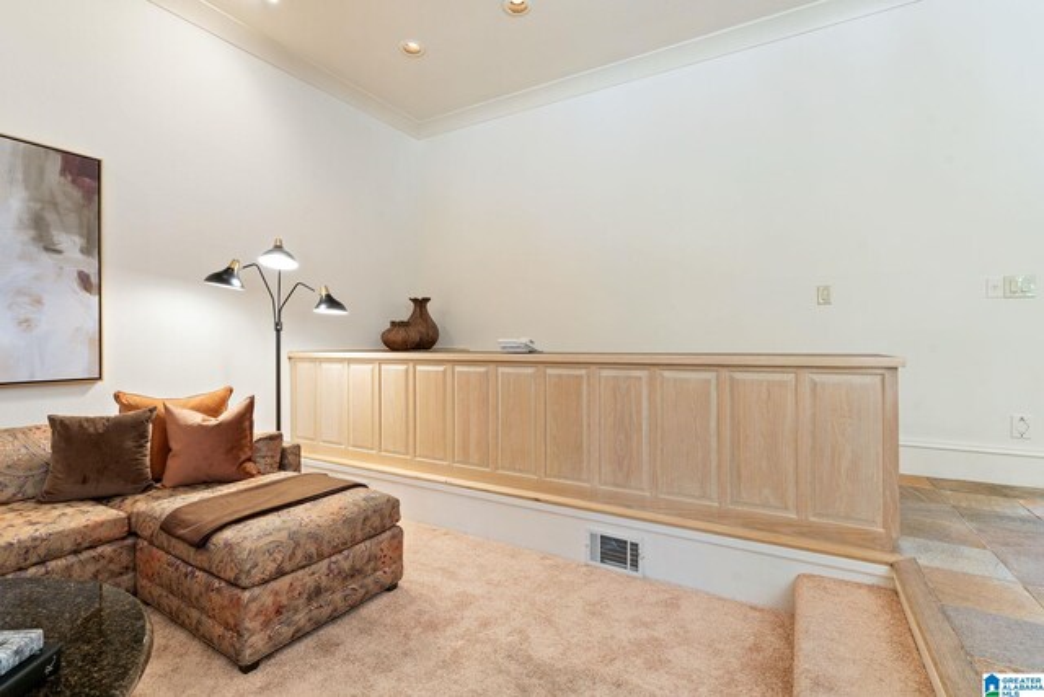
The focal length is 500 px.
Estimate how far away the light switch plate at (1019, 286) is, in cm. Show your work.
Edge pixels: (1003, 286), (1036, 286)
True size ≈ 18.2 cm
Apparent size = 1036 − 1003 = 33 px
Distance from the camera = focal length × true size / apparent size = 500 × 18.2 / 33 = 275.8 cm
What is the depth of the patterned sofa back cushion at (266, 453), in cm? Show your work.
Edge pixels: (268, 431), (268, 474)
True size ≈ 24.2 cm
Apparent size = 474 − 431 = 43 px
Distance from the camera = focal length × true size / apparent size = 500 × 24.2 / 43 = 281.4 cm
